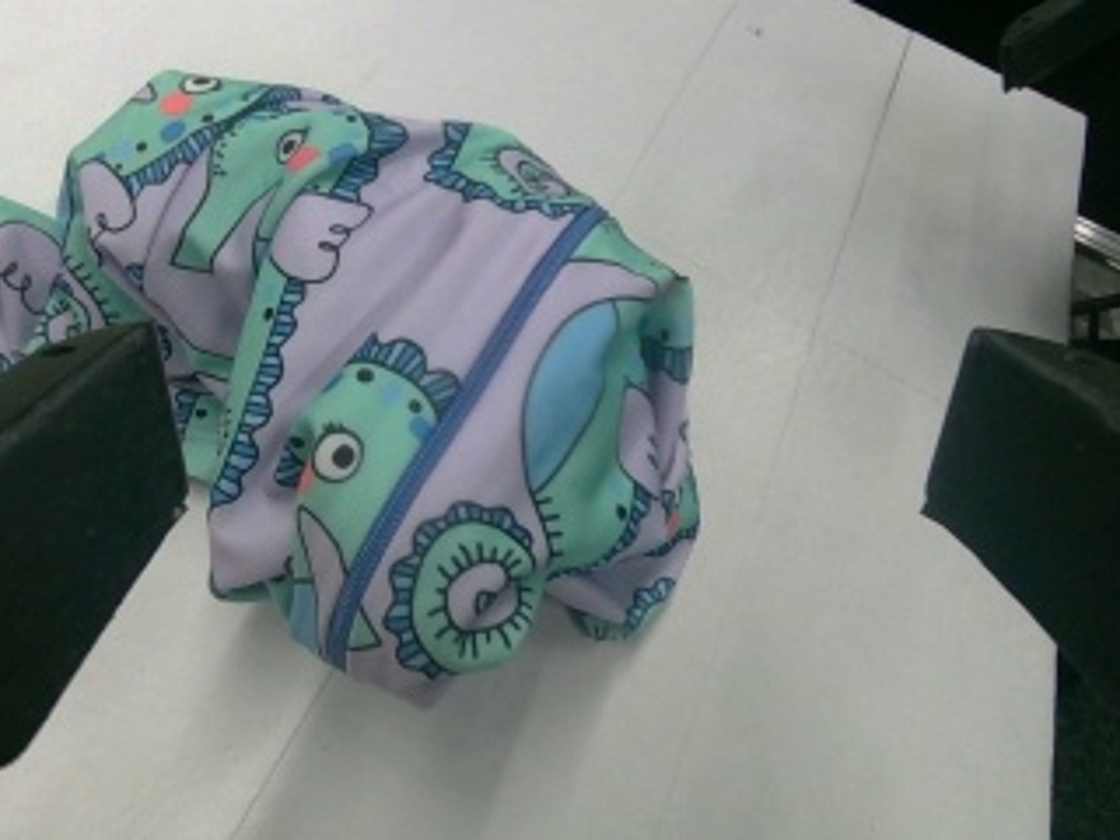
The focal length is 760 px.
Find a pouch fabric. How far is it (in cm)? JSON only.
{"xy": [425, 323], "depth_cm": 13.9}
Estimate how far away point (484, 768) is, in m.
0.186
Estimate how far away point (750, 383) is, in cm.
26.9
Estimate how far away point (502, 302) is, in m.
0.141
